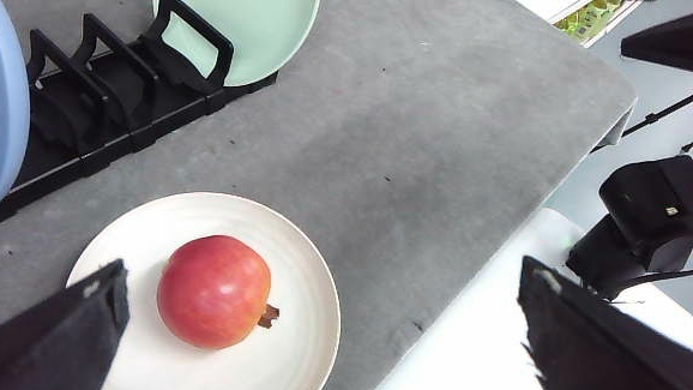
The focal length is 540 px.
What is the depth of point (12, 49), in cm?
33.3
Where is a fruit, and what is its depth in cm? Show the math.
Pixel: (215, 292)
Edges: (182, 339), (245, 244)
Apparent size = sqrt((245 - 182)**2 + (339 - 244)**2) = 114 px
Actual size ~ 7.8 cm
Depth = focal length * actual size / apparent size = 540 * 7.8 / 114 = 36.9 cm
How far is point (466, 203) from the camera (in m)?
0.59
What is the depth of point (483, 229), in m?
0.57
